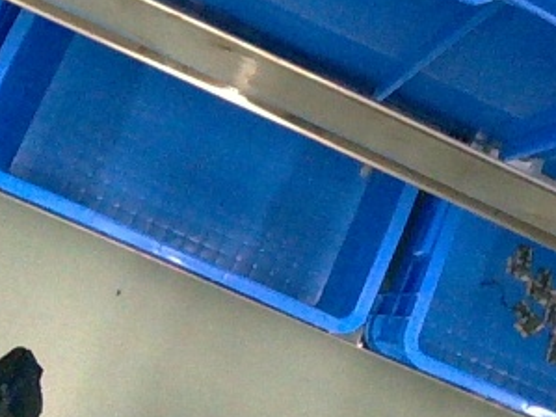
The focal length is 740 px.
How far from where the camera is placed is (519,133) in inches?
12.10

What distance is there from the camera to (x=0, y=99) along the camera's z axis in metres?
0.69

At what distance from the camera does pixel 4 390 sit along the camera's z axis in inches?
3.45

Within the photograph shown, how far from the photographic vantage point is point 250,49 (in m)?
0.30

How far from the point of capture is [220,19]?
0.32 metres

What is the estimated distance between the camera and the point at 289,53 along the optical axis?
0.32m

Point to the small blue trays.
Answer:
(158, 153)

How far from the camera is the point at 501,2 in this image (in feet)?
0.65
